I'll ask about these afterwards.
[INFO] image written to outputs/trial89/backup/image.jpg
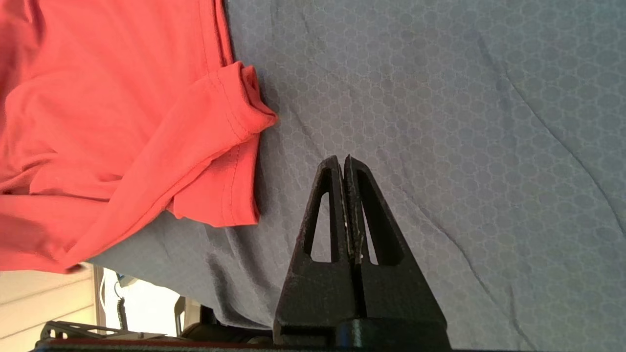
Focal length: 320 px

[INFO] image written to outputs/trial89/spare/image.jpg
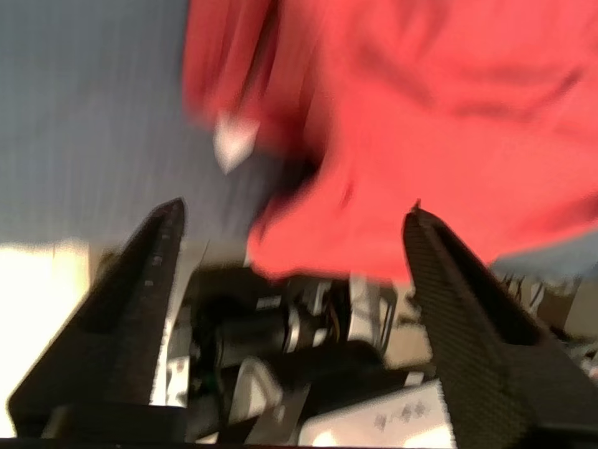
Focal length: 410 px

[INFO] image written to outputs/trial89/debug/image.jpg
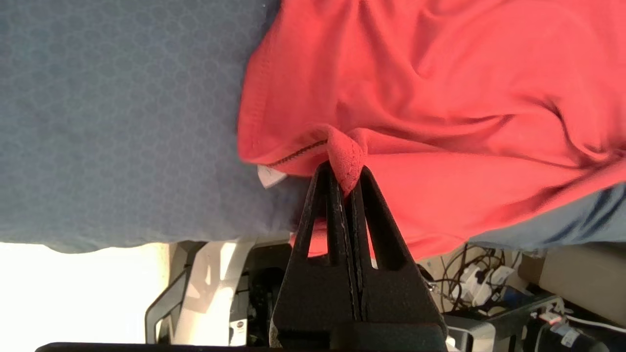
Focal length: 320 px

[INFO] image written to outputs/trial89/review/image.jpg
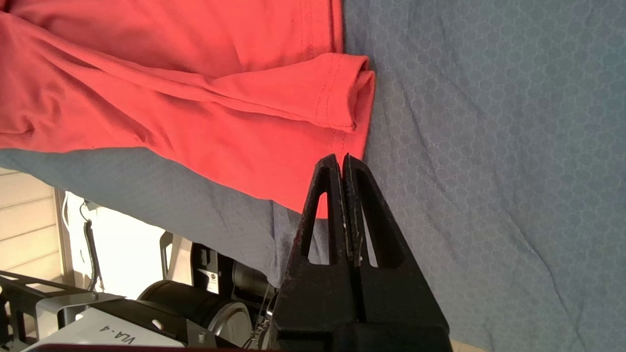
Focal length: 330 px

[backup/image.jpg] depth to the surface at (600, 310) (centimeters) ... 14.4
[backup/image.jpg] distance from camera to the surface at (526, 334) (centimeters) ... 16.0
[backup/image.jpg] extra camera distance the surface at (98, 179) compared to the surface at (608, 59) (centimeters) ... 17.2
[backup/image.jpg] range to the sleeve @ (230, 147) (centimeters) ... 19.4
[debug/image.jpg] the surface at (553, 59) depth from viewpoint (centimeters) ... 27.4
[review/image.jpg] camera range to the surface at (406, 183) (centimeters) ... 21.8
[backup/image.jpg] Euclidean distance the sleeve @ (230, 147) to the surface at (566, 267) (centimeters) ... 18.5
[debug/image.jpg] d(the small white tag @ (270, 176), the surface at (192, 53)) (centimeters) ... 7.9
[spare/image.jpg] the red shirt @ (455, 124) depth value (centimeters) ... 22.5
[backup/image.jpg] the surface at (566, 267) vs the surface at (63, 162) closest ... surface at (566, 267)
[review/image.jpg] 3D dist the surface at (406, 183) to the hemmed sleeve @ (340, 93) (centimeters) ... 7.4
